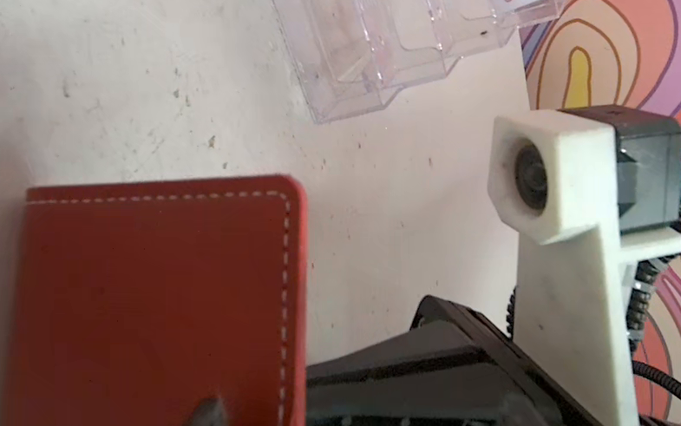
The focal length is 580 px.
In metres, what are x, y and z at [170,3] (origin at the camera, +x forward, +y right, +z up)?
(0.178, -0.054, 0.063)

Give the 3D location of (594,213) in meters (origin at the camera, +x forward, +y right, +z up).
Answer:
(0.155, 0.068, 0.001)

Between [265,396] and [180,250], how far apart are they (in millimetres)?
29

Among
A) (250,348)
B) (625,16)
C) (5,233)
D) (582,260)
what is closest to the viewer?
(250,348)

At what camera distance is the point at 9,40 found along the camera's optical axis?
0.442 feet

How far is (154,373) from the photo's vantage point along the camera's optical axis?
11.2 centimetres

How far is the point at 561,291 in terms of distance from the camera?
0.178 metres

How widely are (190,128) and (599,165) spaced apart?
122 mm

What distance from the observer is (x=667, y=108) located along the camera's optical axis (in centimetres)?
62.5

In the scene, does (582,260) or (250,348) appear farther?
(582,260)

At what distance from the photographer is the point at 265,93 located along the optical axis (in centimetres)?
22.0

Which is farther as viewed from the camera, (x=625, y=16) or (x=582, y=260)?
(x=625, y=16)

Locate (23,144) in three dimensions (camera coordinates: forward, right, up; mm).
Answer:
(138, -74, 16)

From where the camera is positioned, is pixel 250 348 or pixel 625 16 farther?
pixel 625 16

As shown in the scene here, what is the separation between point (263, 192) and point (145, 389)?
0.040 metres

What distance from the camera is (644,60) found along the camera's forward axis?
24.63 inches

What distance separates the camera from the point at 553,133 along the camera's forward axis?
0.494 feet

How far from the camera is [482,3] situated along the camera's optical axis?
9.86 inches

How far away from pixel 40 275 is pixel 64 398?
0.98 inches

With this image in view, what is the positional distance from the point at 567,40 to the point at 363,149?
0.480 metres

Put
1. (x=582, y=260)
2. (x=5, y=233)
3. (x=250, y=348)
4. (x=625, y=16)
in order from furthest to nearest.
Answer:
(x=625, y=16) > (x=582, y=260) > (x=5, y=233) > (x=250, y=348)

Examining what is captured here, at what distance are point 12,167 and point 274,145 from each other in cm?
10.2

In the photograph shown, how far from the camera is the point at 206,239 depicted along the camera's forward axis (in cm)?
11.0
